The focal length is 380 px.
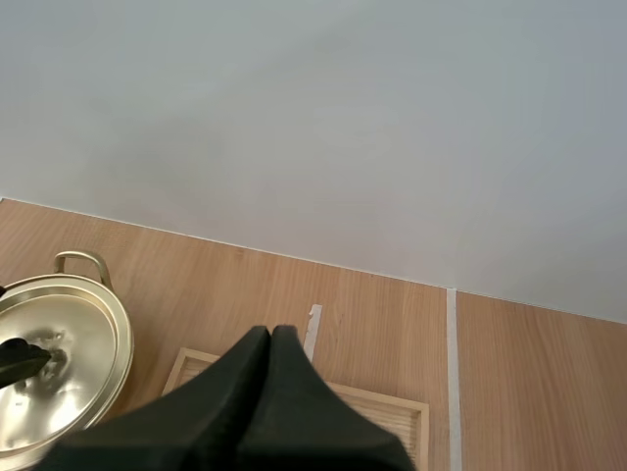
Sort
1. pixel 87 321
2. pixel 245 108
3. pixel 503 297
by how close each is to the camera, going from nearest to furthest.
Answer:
pixel 245 108 < pixel 87 321 < pixel 503 297

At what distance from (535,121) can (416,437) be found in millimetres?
305

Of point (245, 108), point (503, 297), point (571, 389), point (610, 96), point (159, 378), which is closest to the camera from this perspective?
point (610, 96)

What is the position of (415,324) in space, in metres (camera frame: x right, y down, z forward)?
(0.120, 0.102, 0.456)

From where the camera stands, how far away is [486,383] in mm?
421

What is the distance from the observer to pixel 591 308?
465mm

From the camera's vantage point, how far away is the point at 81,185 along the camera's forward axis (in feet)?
1.498

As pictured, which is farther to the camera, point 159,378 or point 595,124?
point 159,378

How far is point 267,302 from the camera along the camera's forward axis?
1.501 ft

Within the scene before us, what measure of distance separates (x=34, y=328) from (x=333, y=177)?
31.0 centimetres

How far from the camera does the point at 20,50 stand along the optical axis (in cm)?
31.0

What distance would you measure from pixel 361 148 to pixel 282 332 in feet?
0.813

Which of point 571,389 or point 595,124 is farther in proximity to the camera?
point 571,389

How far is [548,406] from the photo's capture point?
0.411 meters

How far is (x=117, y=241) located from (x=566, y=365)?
572 mm

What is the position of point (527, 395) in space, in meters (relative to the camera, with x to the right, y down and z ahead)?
(0.234, 0.173, 0.416)

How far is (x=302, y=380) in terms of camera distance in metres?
0.082

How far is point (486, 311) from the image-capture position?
0.473 meters

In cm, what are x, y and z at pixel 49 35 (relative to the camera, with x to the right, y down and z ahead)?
(-20.8, -15.9, 29.4)

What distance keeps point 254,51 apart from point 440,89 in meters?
0.138

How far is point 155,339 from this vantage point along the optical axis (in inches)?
16.62

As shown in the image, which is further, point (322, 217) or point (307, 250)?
point (307, 250)

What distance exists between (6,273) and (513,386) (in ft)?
1.989
